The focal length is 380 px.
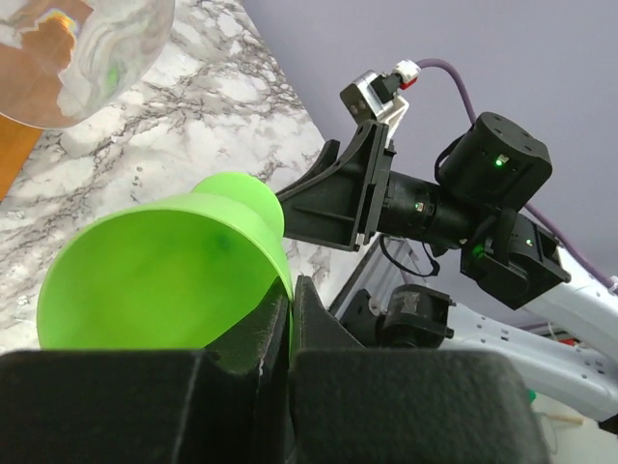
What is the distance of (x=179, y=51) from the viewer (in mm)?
491

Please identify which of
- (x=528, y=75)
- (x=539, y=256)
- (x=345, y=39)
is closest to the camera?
(x=539, y=256)

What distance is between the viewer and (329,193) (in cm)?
28.9

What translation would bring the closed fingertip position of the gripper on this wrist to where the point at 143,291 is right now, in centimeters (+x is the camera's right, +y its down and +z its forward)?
(-6.8, 0.5, 1.8)

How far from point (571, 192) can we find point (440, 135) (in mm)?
221

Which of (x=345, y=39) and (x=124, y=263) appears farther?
(x=345, y=39)

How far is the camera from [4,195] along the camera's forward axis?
0.275 meters

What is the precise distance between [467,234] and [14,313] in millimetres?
364

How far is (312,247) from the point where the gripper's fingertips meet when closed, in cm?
40.6

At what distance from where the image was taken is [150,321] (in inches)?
6.58

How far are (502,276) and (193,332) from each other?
260 mm

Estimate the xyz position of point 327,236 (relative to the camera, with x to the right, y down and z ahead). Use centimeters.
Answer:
(1.2, 0.0, 29.2)

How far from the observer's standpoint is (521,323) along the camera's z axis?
0.699 metres

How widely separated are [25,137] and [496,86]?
595 mm

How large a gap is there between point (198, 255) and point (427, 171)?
1.859ft

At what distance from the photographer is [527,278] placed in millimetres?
318

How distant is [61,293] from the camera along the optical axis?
0.438ft

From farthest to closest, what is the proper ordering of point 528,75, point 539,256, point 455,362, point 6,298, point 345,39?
point 345,39, point 528,75, point 539,256, point 6,298, point 455,362

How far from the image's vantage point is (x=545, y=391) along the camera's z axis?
419 mm

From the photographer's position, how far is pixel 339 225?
29.3cm

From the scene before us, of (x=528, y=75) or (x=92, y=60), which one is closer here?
(x=92, y=60)

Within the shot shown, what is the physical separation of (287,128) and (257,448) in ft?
1.927

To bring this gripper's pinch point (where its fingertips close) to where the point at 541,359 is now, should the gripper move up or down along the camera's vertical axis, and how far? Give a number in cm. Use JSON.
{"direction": "down", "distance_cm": 11.6}

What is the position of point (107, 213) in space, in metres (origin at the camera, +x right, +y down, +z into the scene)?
(-0.190, -0.022, 0.349)

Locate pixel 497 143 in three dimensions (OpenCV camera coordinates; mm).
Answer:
(135, -68, 274)

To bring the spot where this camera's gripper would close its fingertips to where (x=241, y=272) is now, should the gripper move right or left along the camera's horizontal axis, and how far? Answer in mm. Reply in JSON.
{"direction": "left", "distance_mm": 28}

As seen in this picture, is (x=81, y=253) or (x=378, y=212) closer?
(x=81, y=253)
